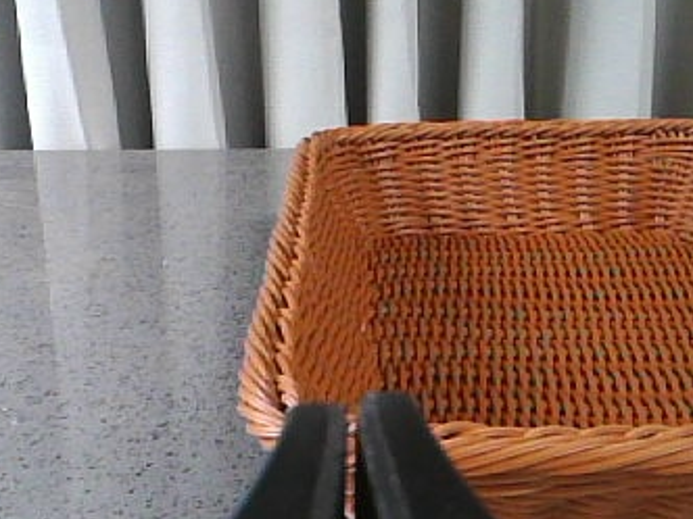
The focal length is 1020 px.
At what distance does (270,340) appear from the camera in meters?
0.314

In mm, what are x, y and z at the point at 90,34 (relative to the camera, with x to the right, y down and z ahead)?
(-190, -168, 760)

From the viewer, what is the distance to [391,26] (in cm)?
75.1

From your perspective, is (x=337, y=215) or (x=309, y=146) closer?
(x=337, y=215)

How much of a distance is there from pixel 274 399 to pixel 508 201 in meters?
0.301

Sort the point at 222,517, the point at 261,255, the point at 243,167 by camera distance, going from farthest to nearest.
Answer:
the point at 243,167, the point at 261,255, the point at 222,517

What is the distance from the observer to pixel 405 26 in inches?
29.49

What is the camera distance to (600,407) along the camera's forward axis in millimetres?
386

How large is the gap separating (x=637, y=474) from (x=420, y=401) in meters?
0.146

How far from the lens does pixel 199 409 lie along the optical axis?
406 mm

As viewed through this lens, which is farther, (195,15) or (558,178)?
(195,15)

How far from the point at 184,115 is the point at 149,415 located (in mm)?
417

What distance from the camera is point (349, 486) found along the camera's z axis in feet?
0.332

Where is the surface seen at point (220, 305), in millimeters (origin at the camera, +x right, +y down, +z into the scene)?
(-61, 22, 501)

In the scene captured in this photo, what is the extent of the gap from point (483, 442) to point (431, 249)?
0.940 feet

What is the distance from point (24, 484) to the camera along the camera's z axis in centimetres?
36.3

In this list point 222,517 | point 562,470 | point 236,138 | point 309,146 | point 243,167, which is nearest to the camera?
point 562,470

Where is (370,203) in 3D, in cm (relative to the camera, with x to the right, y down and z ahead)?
(1.3, -3.1, 55.2)

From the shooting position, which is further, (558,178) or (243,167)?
(243,167)

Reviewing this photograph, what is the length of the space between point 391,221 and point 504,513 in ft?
0.976

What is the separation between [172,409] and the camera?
40.7cm

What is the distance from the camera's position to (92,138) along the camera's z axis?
78.4 cm

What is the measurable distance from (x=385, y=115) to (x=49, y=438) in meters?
0.450
